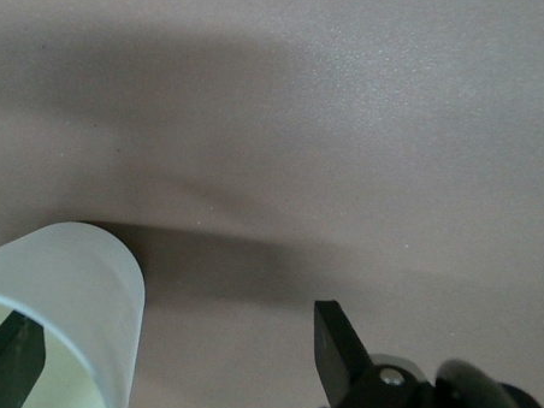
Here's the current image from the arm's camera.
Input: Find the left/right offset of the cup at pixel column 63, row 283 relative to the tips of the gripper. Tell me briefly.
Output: 2.9 centimeters left to line up with the cup at pixel column 63, row 283.
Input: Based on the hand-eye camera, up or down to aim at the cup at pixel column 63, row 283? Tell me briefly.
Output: Up.
